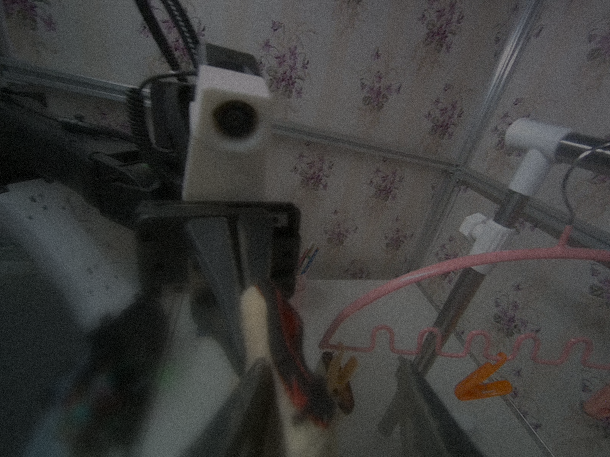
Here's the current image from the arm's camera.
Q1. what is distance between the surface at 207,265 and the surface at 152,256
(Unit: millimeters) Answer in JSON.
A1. {"estimate_mm": 41}

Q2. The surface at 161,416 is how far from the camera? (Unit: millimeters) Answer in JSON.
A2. {"estimate_mm": 429}

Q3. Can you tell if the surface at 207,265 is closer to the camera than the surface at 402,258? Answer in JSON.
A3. {"estimate": true}

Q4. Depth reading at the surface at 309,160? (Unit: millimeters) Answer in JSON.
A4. {"estimate_mm": 684}

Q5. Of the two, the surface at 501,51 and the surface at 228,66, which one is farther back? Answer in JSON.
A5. {"estimate": "surface at 501,51"}

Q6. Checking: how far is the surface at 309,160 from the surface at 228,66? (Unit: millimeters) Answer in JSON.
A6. {"estimate_mm": 553}

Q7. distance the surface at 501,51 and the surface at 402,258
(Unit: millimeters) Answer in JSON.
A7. {"estimate_mm": 629}

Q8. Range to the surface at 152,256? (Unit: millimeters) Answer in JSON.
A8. {"estimate_mm": 155}

